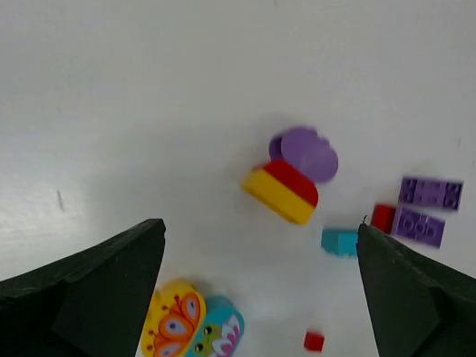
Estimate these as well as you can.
Operator: Reading the image from right to left, which do you come to first, the purple round or the red block at (383,216)?
1. the purple round
2. the red block
Robot: 2
Operator: Compared with panning right, does panning the camera left carry more or less chance of the red block at (383,216) blocking the middle of the view?
1. less
2. more
Robot: 1
Operator: Sorting the purple round and the red block at (383,216) by pixel row counted from the top, smallest first, which ends up first in the list: the purple round or the red block at (383,216)?
1. the red block
2. the purple round
Robot: 2
